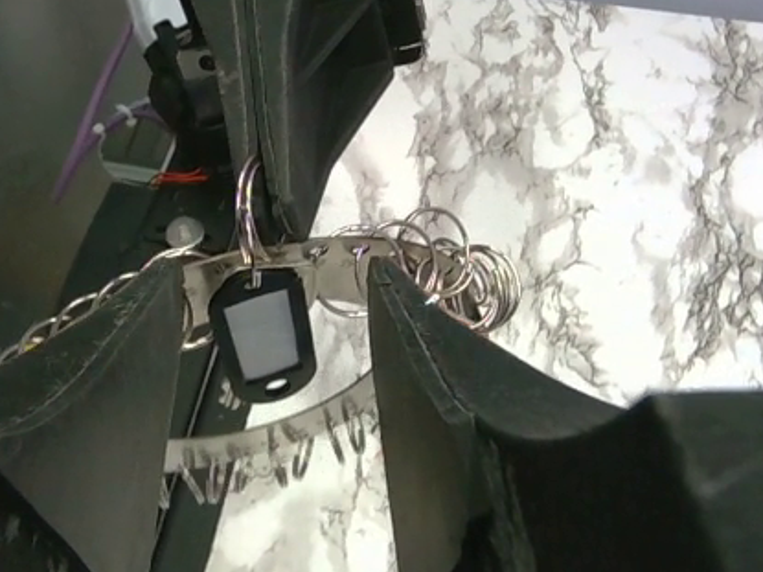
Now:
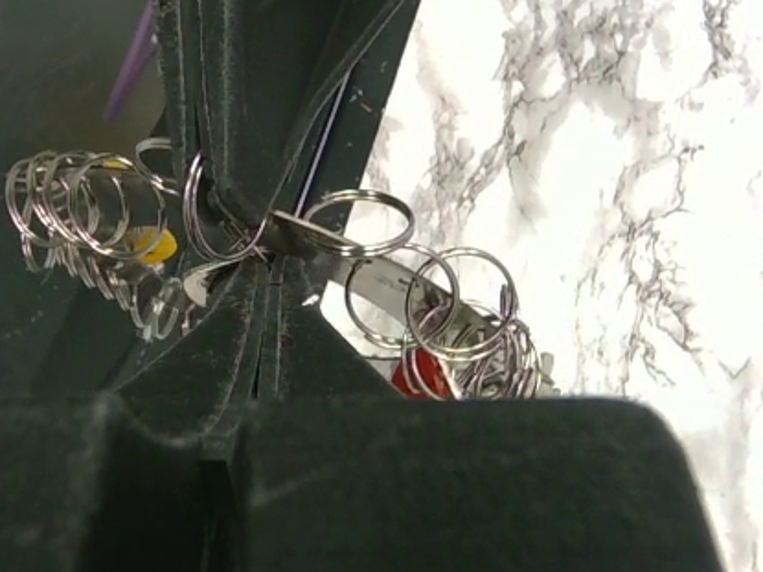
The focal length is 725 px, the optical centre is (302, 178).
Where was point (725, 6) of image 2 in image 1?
[601, 86]
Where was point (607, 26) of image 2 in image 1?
[504, 106]
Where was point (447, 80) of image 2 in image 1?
[368, 158]
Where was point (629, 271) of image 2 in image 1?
[539, 318]
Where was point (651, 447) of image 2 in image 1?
on the gripper
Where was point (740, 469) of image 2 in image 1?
hidden
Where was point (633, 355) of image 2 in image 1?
hidden
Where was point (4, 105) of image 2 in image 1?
out of view
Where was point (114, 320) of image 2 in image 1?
hidden
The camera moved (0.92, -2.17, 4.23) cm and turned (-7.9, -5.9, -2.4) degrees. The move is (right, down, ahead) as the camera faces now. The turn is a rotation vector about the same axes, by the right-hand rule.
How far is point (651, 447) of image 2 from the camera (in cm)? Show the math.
In image 1: it moves with the camera, so can't triangulate
Depth by eye ≈ 3.2 cm
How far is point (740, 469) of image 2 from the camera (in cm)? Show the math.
In image 1: hidden, so can't triangulate
Depth by eye ≈ 39.9 cm
